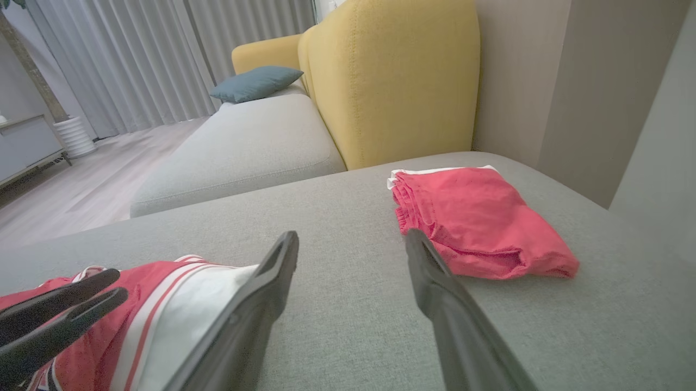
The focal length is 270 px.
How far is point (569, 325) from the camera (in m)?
0.208
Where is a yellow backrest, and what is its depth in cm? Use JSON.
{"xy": [390, 53], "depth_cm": 51.8}
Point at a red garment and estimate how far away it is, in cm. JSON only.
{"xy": [496, 243], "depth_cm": 25.7}
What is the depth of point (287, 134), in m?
0.825
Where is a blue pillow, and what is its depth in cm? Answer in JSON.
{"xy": [250, 86], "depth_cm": 157.2}
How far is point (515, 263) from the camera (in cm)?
23.8
